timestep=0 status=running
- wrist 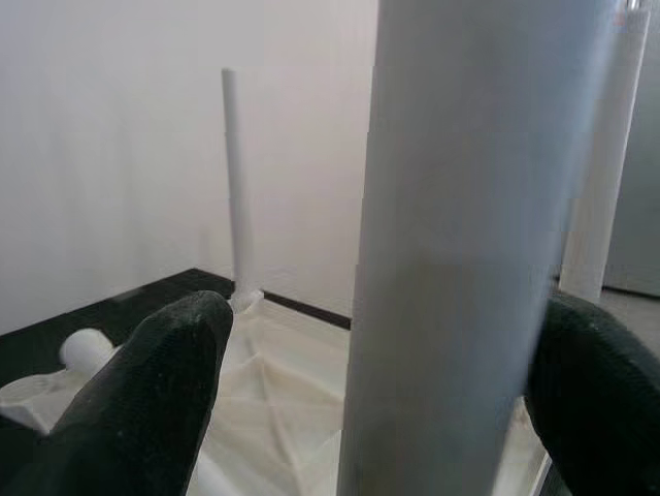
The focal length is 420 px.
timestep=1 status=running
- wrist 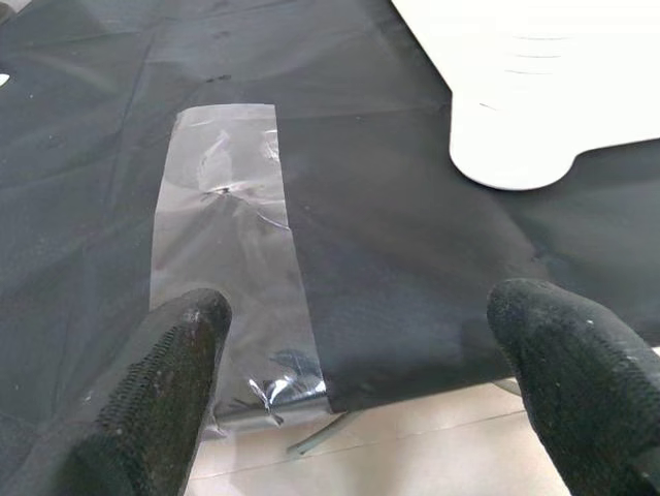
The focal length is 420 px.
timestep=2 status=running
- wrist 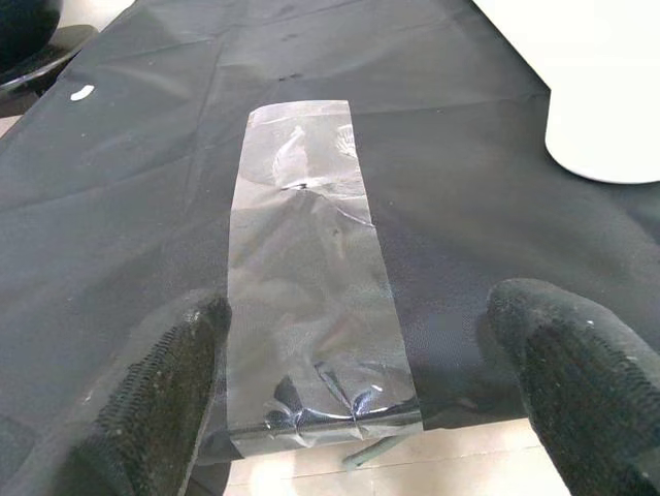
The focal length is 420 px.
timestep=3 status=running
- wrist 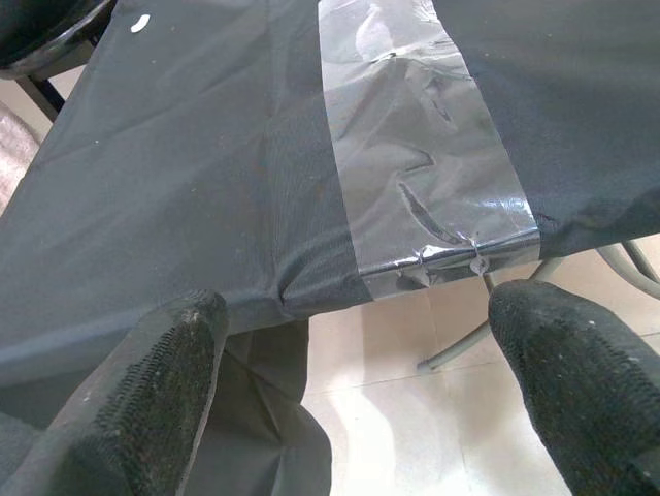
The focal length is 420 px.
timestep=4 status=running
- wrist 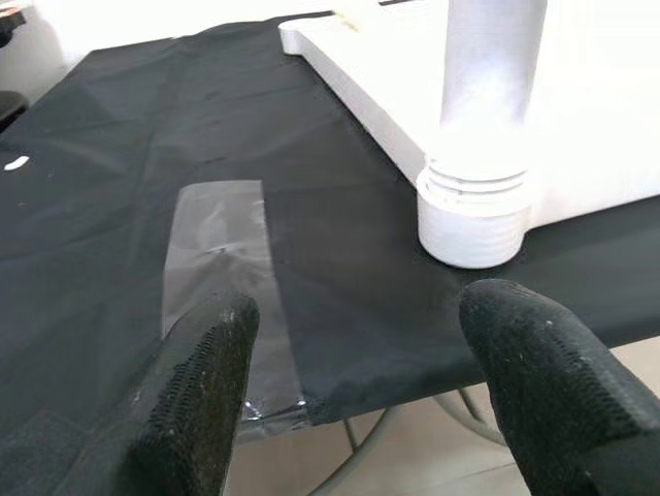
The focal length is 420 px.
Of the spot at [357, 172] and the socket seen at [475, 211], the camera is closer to the socket seen at [475, 211].
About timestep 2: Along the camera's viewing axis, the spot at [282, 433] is 123 mm out.
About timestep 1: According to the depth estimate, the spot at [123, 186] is 245 mm from the camera.
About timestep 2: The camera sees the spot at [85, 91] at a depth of 350 mm.
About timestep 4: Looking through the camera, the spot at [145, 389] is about 64 mm away.
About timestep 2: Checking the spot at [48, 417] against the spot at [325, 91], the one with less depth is the spot at [48, 417].
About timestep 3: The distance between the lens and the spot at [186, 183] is 255 mm.
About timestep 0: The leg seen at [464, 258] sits 67 mm from the camera.
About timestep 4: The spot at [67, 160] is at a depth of 384 mm.
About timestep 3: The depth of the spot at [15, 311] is 250 mm.
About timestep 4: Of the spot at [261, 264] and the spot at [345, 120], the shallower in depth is the spot at [261, 264].
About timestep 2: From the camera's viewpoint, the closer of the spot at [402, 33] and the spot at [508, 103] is the spot at [508, 103].
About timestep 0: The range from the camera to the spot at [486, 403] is 75 mm.
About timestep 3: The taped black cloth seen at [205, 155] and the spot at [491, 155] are 172 mm apart.
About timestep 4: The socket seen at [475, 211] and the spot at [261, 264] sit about 121 mm from each other.
